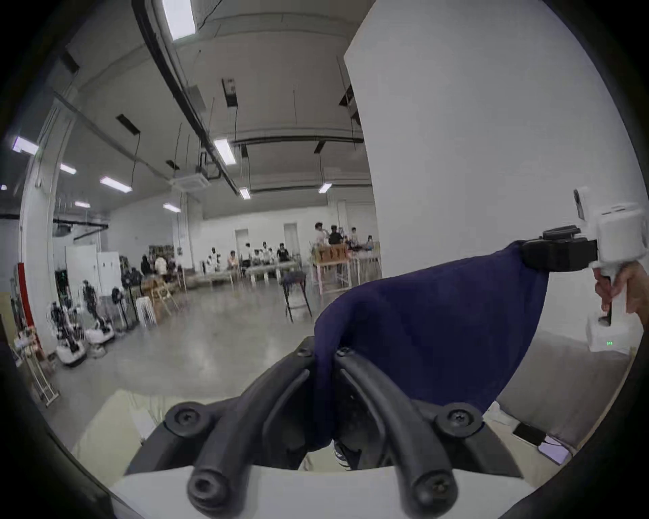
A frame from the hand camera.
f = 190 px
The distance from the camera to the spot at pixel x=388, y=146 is 109.3 cm.
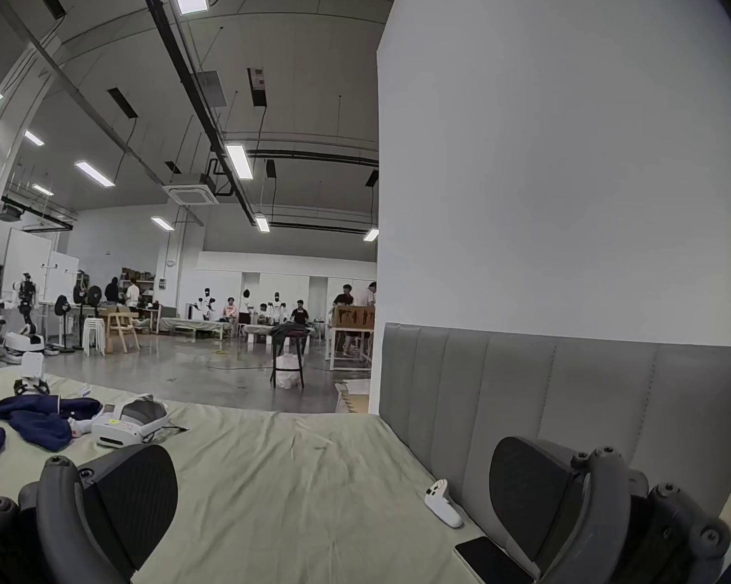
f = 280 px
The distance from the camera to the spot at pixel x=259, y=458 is 60.5 cm.
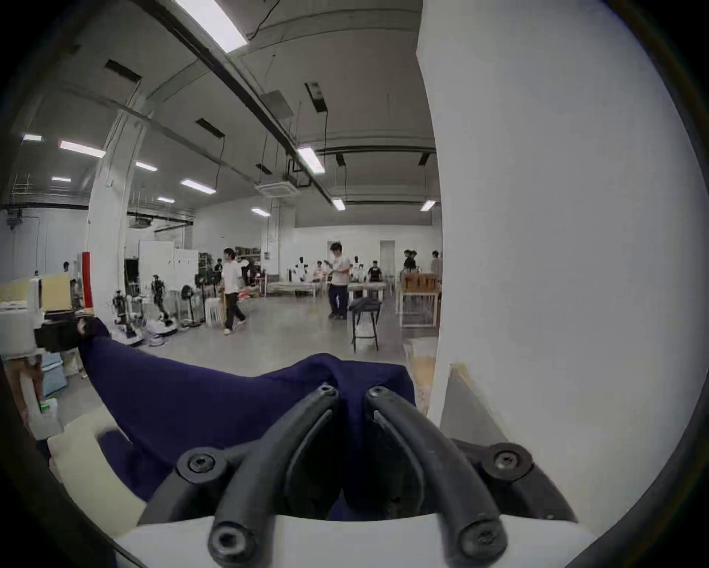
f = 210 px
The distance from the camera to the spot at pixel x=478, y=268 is 66.2 cm.
